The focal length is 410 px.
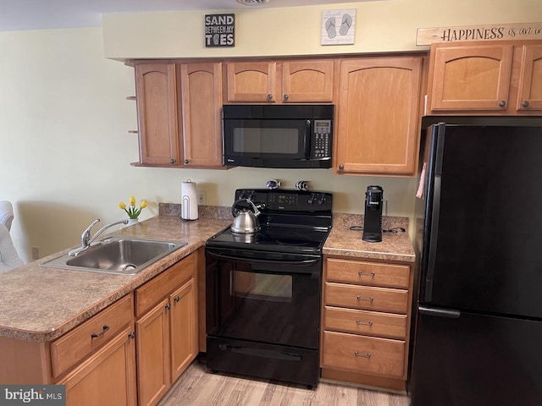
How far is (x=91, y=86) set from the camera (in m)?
3.10

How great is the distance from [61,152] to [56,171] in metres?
0.16

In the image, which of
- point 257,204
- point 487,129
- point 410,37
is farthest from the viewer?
point 257,204

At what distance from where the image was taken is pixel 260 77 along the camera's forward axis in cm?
251

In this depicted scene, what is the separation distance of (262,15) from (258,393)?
2.21 m

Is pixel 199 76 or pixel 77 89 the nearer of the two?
pixel 199 76

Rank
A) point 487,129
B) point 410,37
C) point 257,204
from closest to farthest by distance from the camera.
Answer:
point 487,129 → point 410,37 → point 257,204

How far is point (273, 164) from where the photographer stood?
2.53 meters

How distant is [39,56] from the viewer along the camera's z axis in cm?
315

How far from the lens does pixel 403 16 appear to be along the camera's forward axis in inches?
88.6

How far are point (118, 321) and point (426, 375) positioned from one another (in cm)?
156

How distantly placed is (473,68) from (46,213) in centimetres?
327

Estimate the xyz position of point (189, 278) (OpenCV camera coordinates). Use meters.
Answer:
(-0.47, 0.43, 2.36)

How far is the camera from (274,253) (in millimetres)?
2322

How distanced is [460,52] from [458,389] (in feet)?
5.67

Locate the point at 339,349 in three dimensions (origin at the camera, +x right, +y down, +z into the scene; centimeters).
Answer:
(39, 85, 239)

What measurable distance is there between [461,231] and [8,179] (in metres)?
3.43

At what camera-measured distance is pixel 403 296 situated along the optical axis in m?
2.26

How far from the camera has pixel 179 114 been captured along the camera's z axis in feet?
8.77

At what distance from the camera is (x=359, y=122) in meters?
2.43

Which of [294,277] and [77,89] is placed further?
[77,89]

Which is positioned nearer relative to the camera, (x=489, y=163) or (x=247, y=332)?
(x=489, y=163)

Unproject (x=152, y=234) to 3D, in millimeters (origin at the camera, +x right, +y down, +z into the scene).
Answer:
(-734, 197, 2564)
